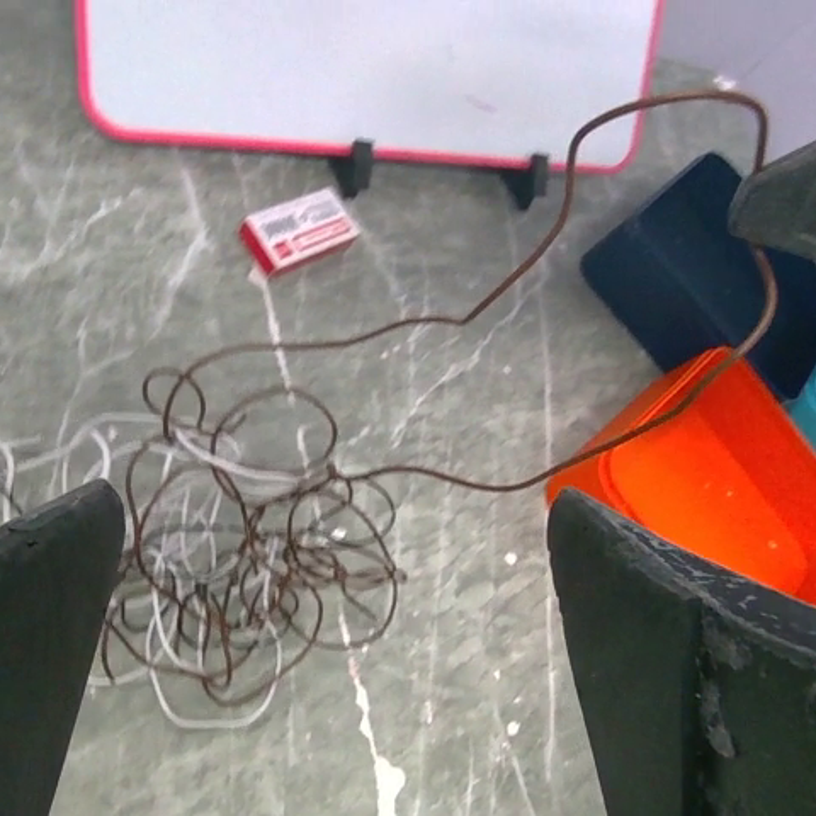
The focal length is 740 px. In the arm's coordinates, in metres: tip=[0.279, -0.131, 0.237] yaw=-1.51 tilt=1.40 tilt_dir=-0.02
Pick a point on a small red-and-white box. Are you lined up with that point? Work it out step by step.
Small red-and-white box: pixel (301, 230)
Where the gripper would land, going straight down: (133, 666)
Error right in the image ≈ 0.056 m
Error up in the image ≈ 0.256 m
Image right, in the arm's axes = (cos(yaw), sin(yaw)) = (cos(-1.51), sin(-1.51)) = (0.061, -0.998)
Image up, in the arm's axes = (-sin(yaw), cos(yaw)) = (0.998, 0.061)
Move = error right × image right + error up × image up = 0.056 × (0.061, -0.998) + 0.256 × (0.998, 0.061) = (0.259, -0.040) m
New position = tip + move = (0.279, -0.131) + (0.259, -0.040) = (0.538, -0.171) m
Distance to move = √(0.259² + (-0.040)²) = 0.262 m
Lined up (within 0.02 m)? 0.262 ≥ 0.02, so no
